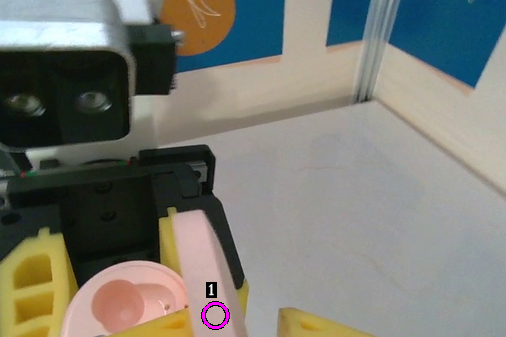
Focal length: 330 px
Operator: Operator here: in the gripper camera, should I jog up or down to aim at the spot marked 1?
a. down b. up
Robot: b.
